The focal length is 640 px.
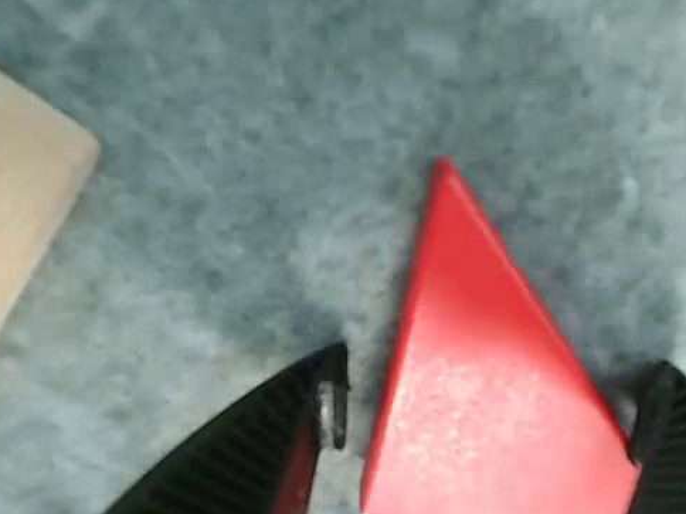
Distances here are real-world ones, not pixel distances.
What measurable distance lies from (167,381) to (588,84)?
0.294ft

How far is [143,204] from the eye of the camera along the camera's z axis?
10.7 centimetres

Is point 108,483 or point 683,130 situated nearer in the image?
point 683,130

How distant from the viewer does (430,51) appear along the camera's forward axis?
0.092m

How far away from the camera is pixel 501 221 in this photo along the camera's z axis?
0.335 ft

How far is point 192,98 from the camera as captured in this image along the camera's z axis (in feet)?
0.322

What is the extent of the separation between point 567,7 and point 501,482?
79 mm

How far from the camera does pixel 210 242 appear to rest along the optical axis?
0.109 meters

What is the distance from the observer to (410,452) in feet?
0.366

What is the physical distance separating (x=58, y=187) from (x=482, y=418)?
0.249 ft

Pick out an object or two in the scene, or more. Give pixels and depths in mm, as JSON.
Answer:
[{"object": "red triangle", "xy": [484, 360], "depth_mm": 103}]

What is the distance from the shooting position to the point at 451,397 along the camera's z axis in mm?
106

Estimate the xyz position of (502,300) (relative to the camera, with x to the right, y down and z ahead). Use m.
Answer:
(0.025, 0.007, 0.098)

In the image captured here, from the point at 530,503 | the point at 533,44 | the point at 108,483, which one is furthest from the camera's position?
the point at 108,483

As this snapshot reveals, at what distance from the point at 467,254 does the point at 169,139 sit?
0.049 metres

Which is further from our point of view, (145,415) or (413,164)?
(145,415)

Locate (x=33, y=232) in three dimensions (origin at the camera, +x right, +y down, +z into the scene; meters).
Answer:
(-0.047, -0.004, 0.101)

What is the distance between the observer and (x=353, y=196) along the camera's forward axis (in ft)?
0.337
